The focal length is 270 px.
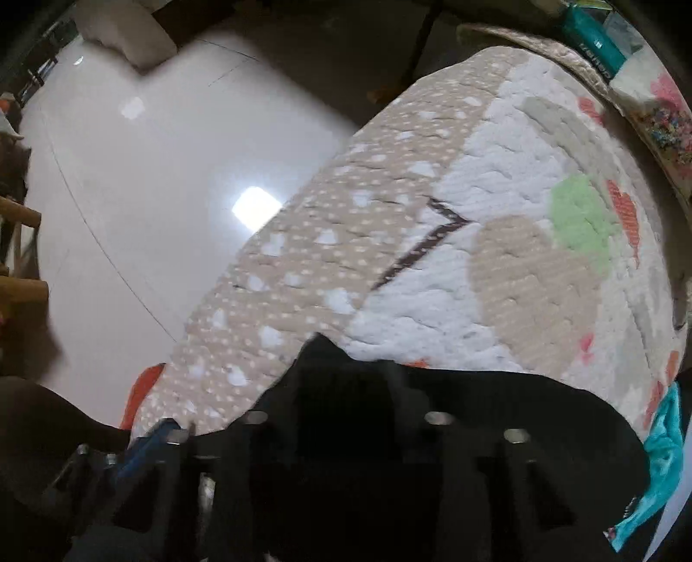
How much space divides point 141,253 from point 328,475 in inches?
22.75

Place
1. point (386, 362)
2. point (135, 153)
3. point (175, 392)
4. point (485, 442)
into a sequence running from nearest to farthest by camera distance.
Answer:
point (485, 442) → point (386, 362) → point (175, 392) → point (135, 153)

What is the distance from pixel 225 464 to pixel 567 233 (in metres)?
0.23

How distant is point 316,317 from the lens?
0.435 feet

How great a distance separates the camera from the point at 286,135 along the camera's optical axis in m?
0.46

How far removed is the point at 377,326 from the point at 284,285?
0.06 meters

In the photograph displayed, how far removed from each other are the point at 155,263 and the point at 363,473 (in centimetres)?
55.3

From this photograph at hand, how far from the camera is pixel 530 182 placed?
133 millimetres

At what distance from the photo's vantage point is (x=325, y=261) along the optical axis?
0.458 feet

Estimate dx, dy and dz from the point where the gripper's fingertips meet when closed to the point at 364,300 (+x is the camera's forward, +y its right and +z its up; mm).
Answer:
(0, 9, 34)

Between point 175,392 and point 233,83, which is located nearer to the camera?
point 175,392

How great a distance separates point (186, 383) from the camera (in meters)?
0.15

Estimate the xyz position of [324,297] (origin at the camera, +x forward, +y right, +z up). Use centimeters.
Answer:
(13.4, -1.0, -0.1)

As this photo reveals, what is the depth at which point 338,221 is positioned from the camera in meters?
0.14

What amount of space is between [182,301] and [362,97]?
583mm

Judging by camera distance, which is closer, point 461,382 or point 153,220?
point 461,382

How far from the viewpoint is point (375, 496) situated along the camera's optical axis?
56 millimetres

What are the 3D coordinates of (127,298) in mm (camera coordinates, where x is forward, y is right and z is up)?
(433, -464, -4)

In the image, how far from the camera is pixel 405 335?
12.5 centimetres

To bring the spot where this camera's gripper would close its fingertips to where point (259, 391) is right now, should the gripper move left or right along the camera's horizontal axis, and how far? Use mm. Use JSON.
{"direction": "left", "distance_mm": 45}

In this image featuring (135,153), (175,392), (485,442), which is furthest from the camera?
(135,153)

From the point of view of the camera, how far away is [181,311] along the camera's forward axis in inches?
17.67

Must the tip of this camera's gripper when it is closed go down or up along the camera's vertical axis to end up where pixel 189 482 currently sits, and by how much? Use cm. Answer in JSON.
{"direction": "down", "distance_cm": 2.4}

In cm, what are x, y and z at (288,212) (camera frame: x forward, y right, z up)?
(16.9, -3.7, 5.7)

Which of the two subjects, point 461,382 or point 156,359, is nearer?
point 461,382

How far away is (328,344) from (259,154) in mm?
481

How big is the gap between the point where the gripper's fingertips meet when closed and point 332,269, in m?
0.05
